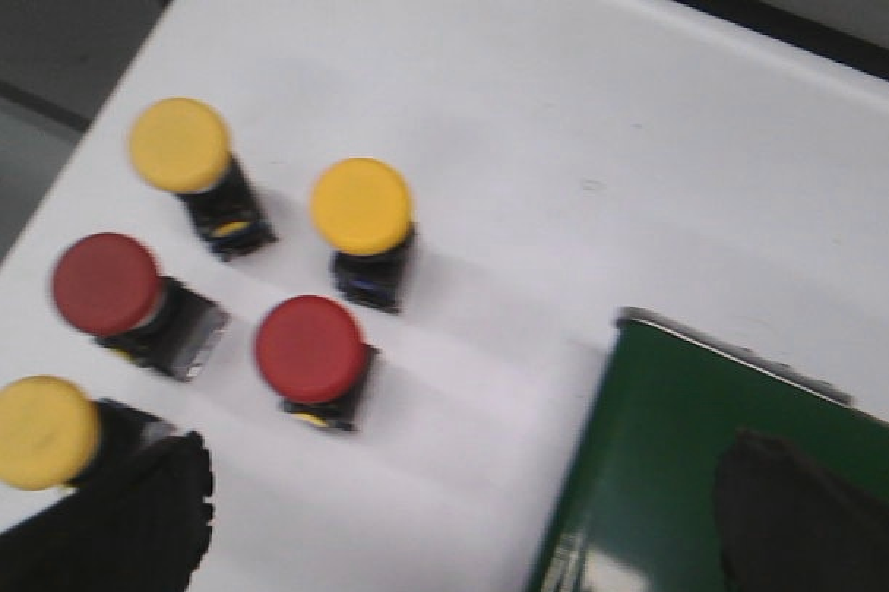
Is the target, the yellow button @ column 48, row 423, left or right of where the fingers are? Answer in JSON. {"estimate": "left"}
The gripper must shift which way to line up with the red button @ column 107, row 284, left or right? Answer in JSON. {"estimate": "left"}
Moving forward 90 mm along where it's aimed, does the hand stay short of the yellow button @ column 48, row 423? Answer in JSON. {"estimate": true}
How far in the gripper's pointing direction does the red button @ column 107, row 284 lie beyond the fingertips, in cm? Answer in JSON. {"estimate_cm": 14.4}
